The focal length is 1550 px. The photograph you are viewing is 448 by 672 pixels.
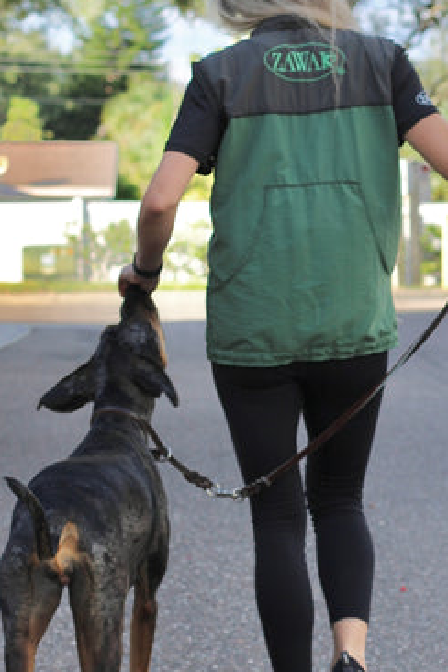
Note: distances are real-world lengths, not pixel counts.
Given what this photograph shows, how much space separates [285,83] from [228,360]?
0.69 meters

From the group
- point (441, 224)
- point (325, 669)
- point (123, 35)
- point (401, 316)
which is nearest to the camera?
point (325, 669)

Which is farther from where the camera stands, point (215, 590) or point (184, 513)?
point (184, 513)

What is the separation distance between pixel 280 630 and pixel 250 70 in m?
1.38

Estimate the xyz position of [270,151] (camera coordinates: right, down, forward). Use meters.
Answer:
(0.11, -0.44, 3.70)

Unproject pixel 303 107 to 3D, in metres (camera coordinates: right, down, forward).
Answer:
(0.19, -0.55, 3.71)

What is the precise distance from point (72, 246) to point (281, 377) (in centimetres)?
3161

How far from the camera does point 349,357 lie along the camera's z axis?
3.80 m

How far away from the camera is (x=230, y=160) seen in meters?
3.73

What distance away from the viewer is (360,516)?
13.2ft

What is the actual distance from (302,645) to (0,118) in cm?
7447

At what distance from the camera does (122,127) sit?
69621mm

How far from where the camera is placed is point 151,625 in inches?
153

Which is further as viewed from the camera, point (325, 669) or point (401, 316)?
point (401, 316)

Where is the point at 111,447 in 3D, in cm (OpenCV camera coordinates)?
(-28, 28, 387)

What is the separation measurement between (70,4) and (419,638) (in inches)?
2780

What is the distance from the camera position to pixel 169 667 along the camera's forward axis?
481 cm

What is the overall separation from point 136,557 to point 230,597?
2.12m

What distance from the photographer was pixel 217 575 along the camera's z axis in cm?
610

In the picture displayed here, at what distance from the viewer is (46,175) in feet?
196

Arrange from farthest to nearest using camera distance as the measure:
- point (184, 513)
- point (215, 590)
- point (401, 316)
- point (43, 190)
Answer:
point (43, 190), point (401, 316), point (184, 513), point (215, 590)

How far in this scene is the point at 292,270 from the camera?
3738mm

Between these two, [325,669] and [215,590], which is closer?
[325,669]
